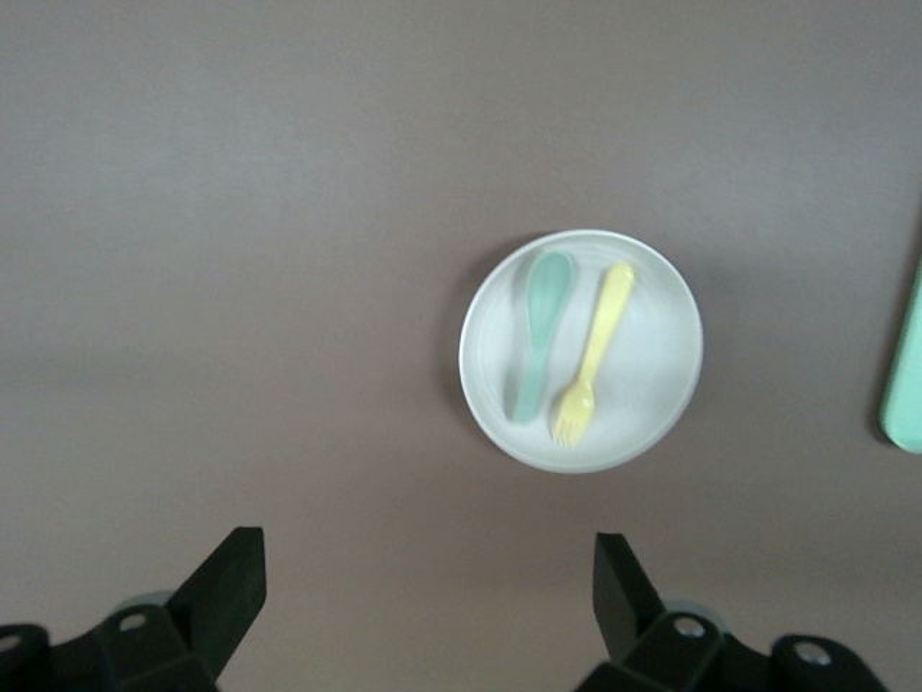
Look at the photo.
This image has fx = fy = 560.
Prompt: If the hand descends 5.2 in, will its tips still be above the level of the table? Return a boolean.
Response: true

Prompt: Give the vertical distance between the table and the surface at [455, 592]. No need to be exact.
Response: Its height is 0 in.

